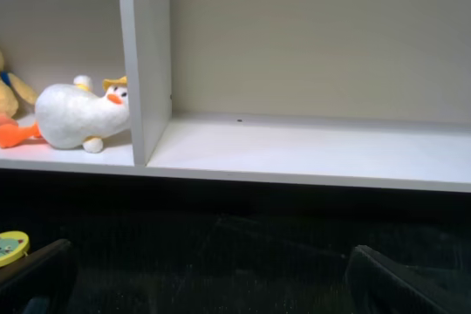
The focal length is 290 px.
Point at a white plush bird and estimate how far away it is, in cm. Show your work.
Pixel: (78, 117)
Opposite edges: (61, 148), (62, 85)
Apparent span = √((62 − 61)² + (148 − 85)²) = 63 px
Actual span ≈ 7.2 cm
Depth = focal length × actual span / apparent span = 290 × 7.2 / 63 = 33.1 cm
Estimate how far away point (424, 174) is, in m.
0.315
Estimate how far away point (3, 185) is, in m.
0.438
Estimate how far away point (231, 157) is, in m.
0.345
